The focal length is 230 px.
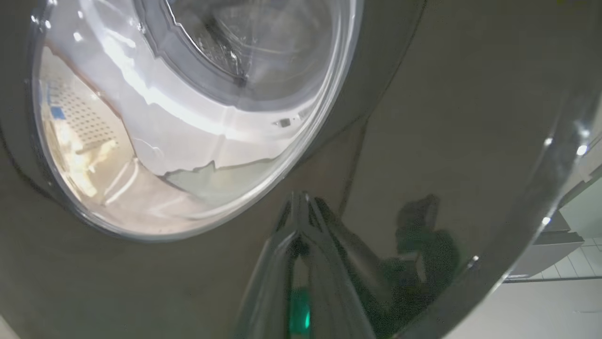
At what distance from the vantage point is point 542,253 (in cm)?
95.7
